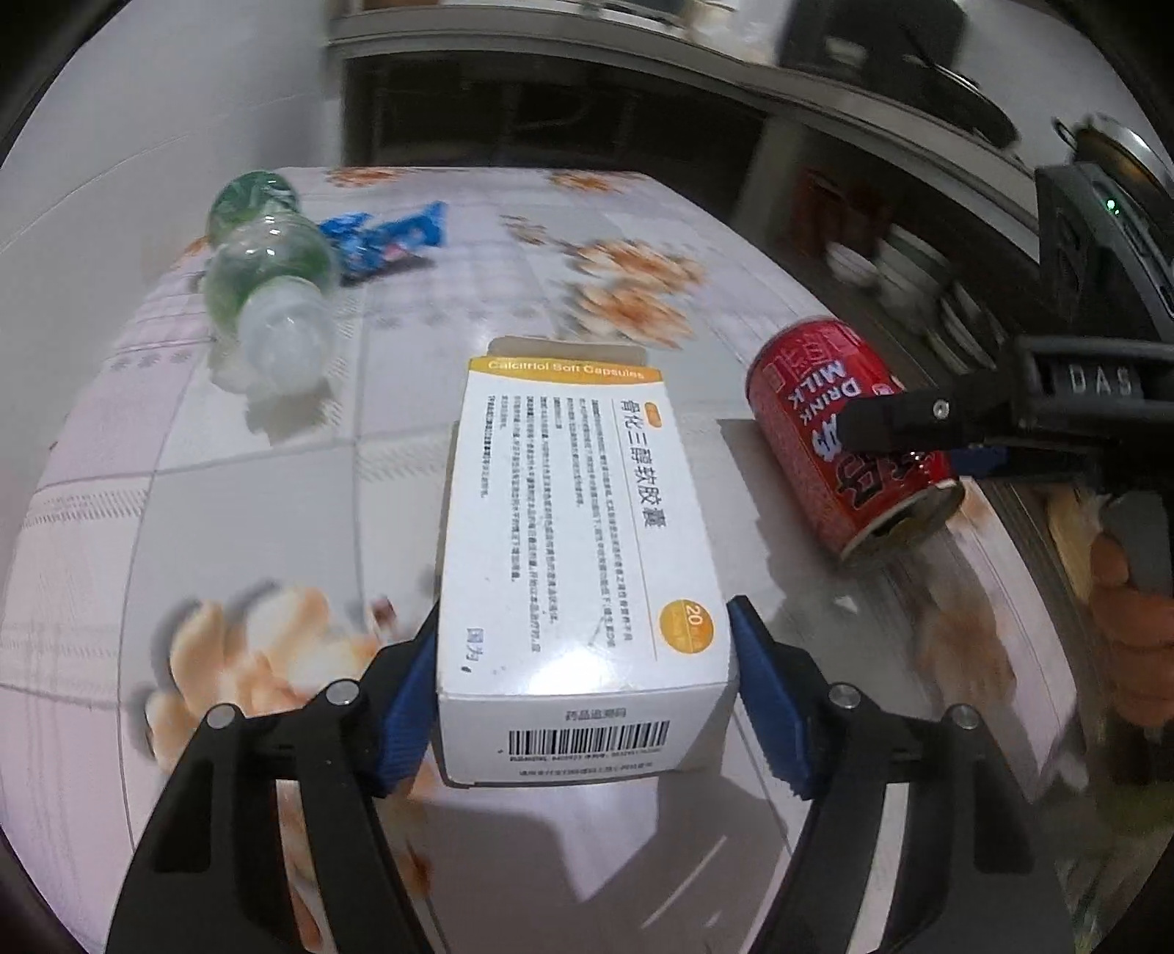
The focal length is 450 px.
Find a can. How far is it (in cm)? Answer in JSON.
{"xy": [829, 417], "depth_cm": 14.1}
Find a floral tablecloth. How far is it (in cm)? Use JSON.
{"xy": [220, 514], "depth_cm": 12.1}
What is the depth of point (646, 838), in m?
0.092
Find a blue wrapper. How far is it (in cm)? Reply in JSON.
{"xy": [389, 236], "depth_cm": 22.0}
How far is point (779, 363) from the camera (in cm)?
15.8
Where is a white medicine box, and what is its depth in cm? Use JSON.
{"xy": [580, 500], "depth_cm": 11.7}
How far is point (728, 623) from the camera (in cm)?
10.3
